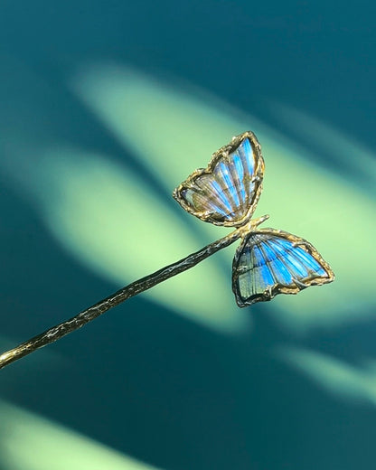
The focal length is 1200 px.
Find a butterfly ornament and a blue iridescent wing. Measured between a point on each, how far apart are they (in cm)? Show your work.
Butterfly ornament: at (258, 245), depth ≈ 25.8 cm
Blue iridescent wing: at (276, 267), depth ≈ 25.9 cm
Offset across the image ≈ 0.6 cm
Depth offset = 25.9 − 25.8 = 0.1 cm
Total distance = √(offset across the image² + depth offset²) = √(0.6² + 0.1²) = 0.6 cm
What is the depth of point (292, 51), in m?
0.328
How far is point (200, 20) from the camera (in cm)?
32.6
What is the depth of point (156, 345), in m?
0.338
